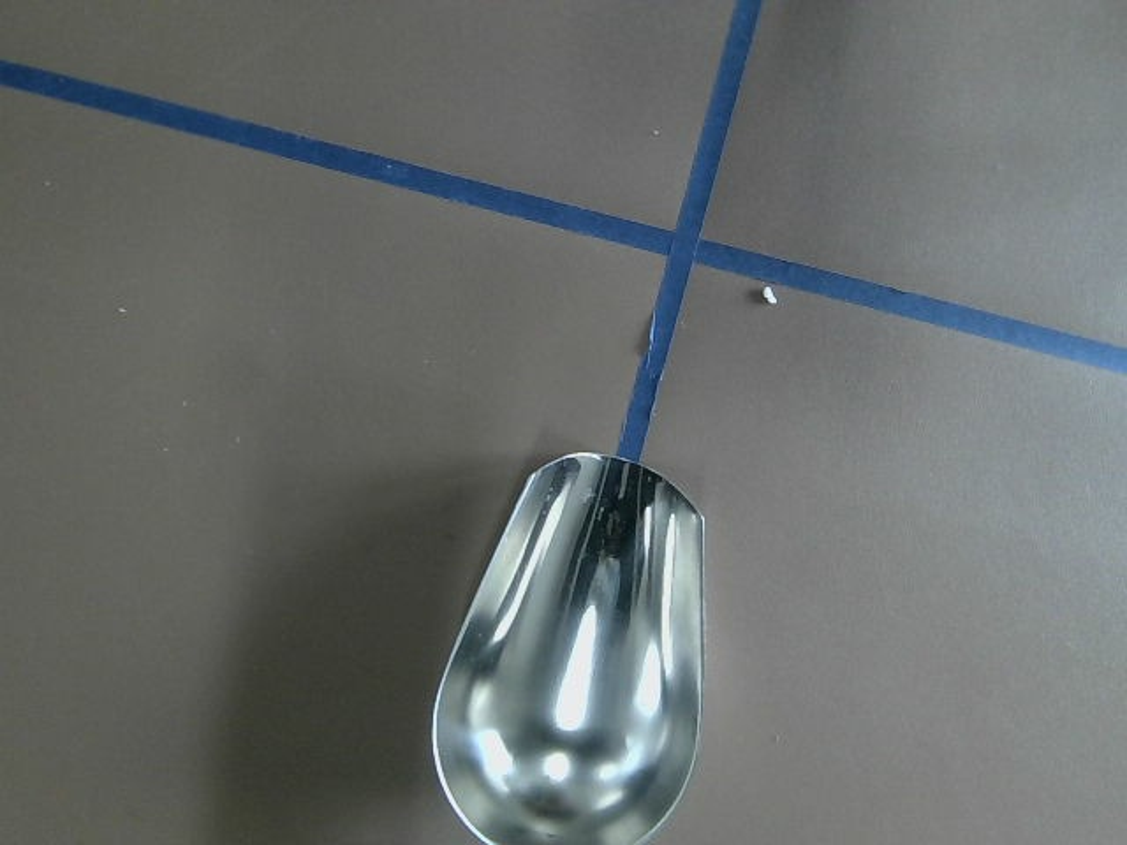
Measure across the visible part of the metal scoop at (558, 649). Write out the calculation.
True size ≈ 9.7 cm
Edge pixels: (455, 649), (701, 649)
Size in the image = 701 − 455 = 246 px
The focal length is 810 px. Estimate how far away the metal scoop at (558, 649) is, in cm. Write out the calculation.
Distance from the camera = focal length × true size / size in the image = 810 × 9.7 / 246 = 31.9 cm
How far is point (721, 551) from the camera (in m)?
0.34
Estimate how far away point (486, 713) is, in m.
0.31
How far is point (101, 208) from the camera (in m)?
0.33
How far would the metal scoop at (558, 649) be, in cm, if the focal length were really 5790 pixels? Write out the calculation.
Distance from the camera = focal length × true size / size in the image = 5790 × 9.7 / 246 = 228.3 cm
